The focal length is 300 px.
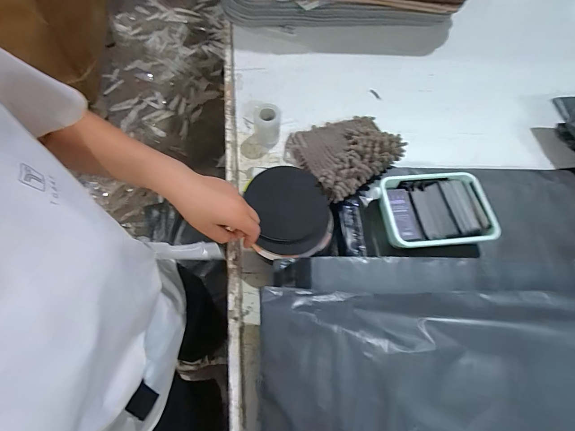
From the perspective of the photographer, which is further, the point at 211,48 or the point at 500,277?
the point at 211,48

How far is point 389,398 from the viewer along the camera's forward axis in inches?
12.97

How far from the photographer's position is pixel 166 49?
1.742 metres

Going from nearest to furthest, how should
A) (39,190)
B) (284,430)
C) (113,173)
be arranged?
1. (39,190)
2. (284,430)
3. (113,173)

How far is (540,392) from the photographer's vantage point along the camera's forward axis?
1.092ft

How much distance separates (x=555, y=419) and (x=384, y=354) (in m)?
0.182

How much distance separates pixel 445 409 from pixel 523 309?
0.576 feet

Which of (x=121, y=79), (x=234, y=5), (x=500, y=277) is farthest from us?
(x=121, y=79)

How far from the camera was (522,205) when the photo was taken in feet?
1.833

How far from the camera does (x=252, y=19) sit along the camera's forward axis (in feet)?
2.402

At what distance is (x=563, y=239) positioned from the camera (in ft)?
1.694

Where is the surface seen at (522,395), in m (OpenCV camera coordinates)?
(0.256, 0.197, 0.332)

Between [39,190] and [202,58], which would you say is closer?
[39,190]

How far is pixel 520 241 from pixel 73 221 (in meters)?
0.617

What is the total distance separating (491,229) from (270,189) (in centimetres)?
35.4

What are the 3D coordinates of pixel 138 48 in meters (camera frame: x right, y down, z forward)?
(-0.883, -0.995, 1.805)

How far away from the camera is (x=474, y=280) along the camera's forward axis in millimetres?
431

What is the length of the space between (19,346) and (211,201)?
0.226 m

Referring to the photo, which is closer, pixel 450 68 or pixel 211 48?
pixel 450 68

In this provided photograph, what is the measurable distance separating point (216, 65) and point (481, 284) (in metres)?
1.653

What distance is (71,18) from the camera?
1509 millimetres

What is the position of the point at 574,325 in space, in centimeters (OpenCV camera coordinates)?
(34.8, 13.3, 36.8)

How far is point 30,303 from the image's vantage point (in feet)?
0.675
